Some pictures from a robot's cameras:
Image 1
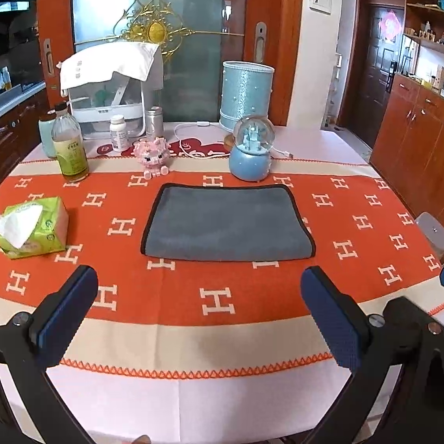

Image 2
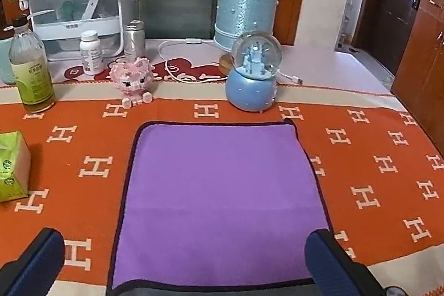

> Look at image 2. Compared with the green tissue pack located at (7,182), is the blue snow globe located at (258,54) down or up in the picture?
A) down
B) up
B
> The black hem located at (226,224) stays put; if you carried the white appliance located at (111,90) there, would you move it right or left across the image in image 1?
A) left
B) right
B
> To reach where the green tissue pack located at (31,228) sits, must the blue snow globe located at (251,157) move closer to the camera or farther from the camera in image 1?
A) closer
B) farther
A
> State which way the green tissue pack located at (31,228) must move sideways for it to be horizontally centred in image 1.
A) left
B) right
B
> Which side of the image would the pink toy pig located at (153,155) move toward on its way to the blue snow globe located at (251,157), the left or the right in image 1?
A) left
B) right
B
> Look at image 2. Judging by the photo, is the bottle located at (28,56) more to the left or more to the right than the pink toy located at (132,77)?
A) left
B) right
A
